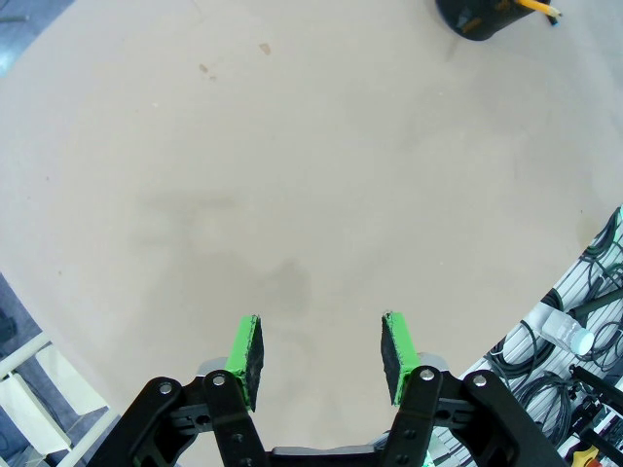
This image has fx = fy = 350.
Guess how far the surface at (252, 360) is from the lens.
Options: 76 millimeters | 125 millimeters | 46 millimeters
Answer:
125 millimeters
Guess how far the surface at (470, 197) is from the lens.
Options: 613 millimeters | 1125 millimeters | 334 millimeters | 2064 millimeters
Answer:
334 millimeters
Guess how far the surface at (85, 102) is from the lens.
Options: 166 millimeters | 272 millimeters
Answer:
272 millimeters
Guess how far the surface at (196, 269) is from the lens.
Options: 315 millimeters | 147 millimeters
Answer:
315 millimeters
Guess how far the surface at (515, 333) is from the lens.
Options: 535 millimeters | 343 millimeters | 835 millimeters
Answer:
535 millimeters
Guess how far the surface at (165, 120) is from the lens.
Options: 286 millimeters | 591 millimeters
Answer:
286 millimeters
